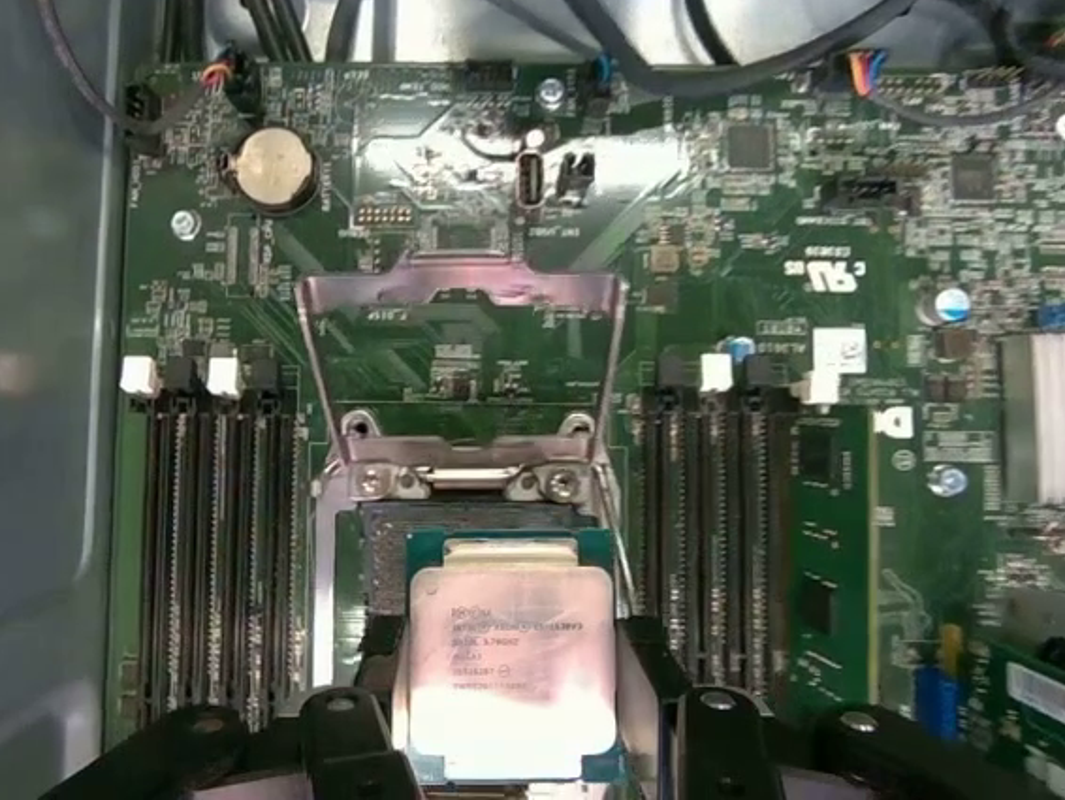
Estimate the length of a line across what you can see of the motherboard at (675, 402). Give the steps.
Physical size ≈ 22.0 cm
Endpoints: (123, 402), (1005, 402)
Size in the image = 1005 - 123 = 882 px
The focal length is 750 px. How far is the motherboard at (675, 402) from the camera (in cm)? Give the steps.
Depth = focal length * physical size / size in the image = 750 * 22.0 / 882 = 18.7 cm
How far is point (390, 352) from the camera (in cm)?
19.1
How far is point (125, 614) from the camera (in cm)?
18.5
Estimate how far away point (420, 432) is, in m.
0.189
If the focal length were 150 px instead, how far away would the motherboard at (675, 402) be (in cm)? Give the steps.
Depth = focal length * physical size / size in the image = 150 * 22.0 / 882 = 3.7 cm
